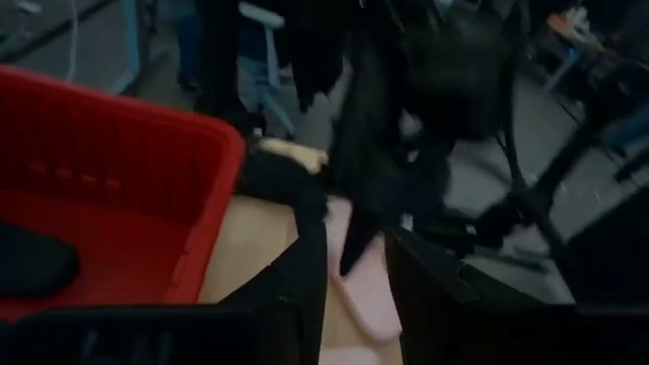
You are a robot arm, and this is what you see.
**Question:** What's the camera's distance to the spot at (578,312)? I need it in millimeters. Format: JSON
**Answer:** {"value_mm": 35}

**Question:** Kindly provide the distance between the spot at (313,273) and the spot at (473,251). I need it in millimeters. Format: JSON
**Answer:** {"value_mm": 728}

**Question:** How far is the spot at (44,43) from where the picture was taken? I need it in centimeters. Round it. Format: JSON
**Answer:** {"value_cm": 207}

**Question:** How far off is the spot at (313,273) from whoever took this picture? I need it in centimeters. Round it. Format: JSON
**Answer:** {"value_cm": 7}

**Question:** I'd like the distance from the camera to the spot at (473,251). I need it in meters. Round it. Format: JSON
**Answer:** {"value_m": 0.71}

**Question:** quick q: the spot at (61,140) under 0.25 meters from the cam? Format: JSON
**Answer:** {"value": false}

